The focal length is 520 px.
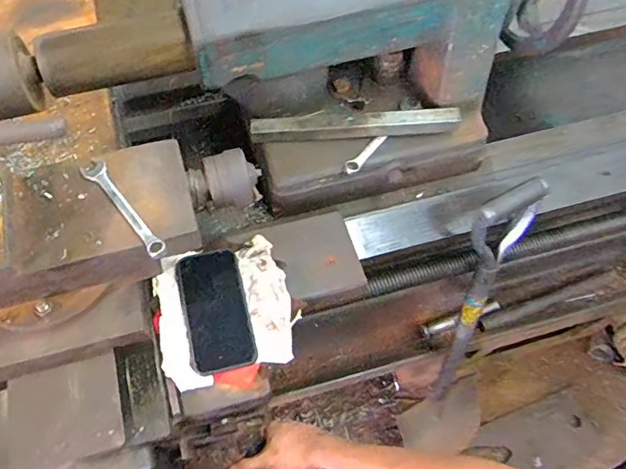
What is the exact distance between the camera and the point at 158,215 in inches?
22.51

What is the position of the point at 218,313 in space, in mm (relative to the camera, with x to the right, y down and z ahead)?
(-124, 103, 666)

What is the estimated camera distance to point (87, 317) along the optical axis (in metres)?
0.614

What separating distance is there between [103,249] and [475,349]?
37.73 inches

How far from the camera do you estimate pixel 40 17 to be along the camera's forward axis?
0.836 m

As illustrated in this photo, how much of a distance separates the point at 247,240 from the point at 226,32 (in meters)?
0.275

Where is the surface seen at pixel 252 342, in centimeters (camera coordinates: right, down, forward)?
(-7.8, 13.7, 65.3)

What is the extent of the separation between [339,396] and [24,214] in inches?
42.62

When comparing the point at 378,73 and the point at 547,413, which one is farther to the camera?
the point at 547,413

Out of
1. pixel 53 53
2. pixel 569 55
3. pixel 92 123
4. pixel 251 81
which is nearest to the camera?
pixel 53 53

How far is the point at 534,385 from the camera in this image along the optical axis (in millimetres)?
1510

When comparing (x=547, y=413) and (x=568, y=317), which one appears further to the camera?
(x=547, y=413)

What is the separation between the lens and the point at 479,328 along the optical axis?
123.5cm

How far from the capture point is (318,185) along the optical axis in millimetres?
742

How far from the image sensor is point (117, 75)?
2.012 ft

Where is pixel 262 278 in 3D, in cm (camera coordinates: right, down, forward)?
(-6.8, 6.0, 69.3)

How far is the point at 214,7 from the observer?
0.588 metres

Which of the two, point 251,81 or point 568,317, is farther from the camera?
point 568,317

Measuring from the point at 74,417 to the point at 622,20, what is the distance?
1330 millimetres

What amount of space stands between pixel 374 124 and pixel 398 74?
0.099m

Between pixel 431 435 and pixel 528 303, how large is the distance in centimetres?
40.4

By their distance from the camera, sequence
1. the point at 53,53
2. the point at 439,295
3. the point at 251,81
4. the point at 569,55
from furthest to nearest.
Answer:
1. the point at 439,295
2. the point at 569,55
3. the point at 251,81
4. the point at 53,53

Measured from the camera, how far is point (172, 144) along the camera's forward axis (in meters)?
0.616
